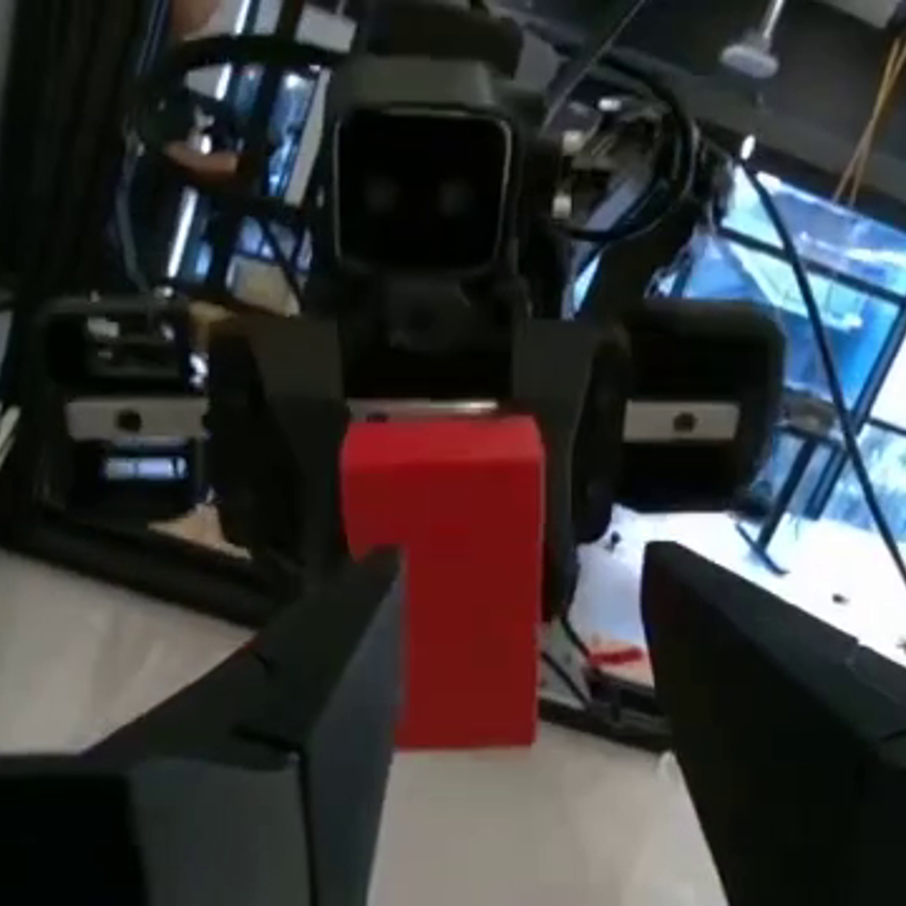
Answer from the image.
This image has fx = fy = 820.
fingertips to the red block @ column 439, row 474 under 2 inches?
yes
